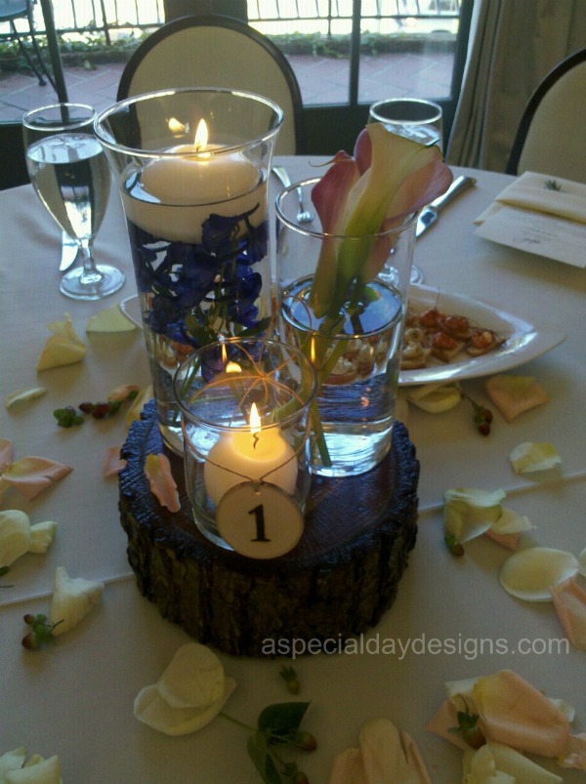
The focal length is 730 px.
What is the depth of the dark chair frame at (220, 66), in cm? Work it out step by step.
Edges: (121, 74), (300, 134)
Real size across the view ≈ 39.7 cm
Size in pixels = √((300 - 121)² + (134 - 74)²) = 189 px
Depth = focal length × real size / size in pixels = 730 × 39.7 / 189 = 153.3 cm
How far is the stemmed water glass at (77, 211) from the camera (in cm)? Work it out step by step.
Edges: (50, 105), (102, 299)
Real size across the view ≈ 27.6 cm
Size in pixels = √((102 - 50)² + (299 - 105)²) = 201 px
Depth = focal length × real size / size in pixels = 730 × 27.6 / 201 = 100.2 cm
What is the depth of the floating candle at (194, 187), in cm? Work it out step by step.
Edges: (121, 193), (267, 193)
Real size across the view ≈ 11.6 cm
Size in pixels = 267 - 121 = 146 px
Depth = focal length × real size / size in pixels = 730 × 11.6 / 146 = 58.0 cm
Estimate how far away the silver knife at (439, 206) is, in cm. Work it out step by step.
Edges: (415, 237), (475, 178)
Real size across the view ≈ 14.1 cm
Size in pixels = √((475 - 415)² + (237 - 178)²) = 84 px
Depth = focal length × real size / size in pixels = 730 × 14.1 / 84 = 122.5 cm
